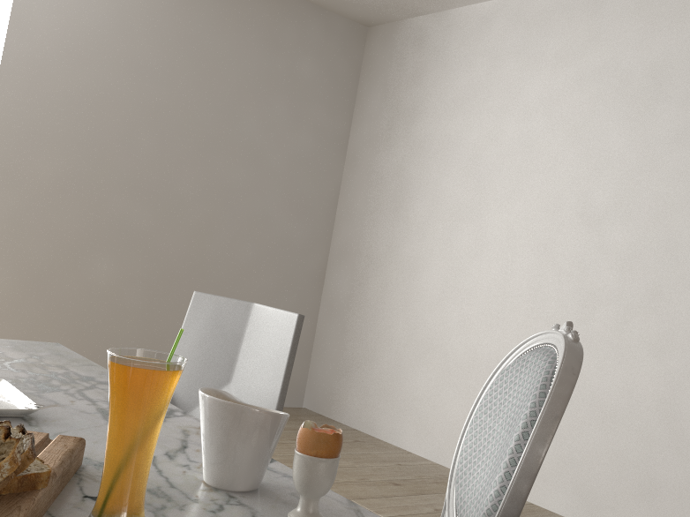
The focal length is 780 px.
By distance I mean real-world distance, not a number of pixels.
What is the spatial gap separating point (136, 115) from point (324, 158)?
46.7 inches

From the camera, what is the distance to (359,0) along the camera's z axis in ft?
14.4

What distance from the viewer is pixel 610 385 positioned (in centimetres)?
317

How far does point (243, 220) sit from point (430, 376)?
1.37m

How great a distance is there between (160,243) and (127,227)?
0.20 m

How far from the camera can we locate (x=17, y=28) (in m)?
3.62

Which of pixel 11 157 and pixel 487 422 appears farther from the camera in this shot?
pixel 11 157

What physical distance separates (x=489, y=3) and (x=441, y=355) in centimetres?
185

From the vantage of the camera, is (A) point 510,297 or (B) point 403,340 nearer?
(A) point 510,297

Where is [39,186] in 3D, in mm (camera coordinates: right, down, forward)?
(-1443, -341, 3748)

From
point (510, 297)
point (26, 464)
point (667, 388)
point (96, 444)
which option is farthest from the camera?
point (510, 297)

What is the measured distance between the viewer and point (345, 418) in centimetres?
446

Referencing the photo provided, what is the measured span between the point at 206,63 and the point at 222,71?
0.34 ft

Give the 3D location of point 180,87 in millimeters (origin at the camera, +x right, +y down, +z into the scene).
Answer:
(-865, -899, 4124)

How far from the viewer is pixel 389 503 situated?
305 cm

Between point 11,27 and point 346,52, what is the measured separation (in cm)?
192

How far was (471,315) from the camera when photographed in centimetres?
382

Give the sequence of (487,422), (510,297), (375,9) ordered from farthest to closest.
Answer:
(375,9) → (510,297) → (487,422)

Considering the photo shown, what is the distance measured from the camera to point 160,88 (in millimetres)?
4059

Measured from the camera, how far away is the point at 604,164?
10.9 ft

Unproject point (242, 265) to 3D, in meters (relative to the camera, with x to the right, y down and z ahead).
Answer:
(-0.58, 0.04, 4.45)

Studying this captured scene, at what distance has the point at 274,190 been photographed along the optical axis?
4.53 metres

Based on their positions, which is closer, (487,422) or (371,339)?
(487,422)
